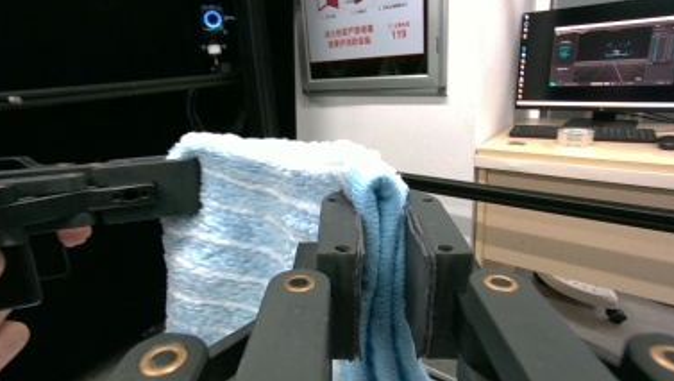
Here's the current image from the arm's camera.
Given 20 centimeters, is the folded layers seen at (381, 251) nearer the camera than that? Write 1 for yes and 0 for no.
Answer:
1
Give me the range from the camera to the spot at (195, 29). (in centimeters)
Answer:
129.7 centimeters
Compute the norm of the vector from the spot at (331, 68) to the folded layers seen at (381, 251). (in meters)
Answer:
1.487 meters
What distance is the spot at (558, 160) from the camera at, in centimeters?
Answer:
113.5 centimeters
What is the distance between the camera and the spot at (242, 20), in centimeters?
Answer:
130.3 centimeters
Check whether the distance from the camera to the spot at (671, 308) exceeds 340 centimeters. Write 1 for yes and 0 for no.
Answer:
0
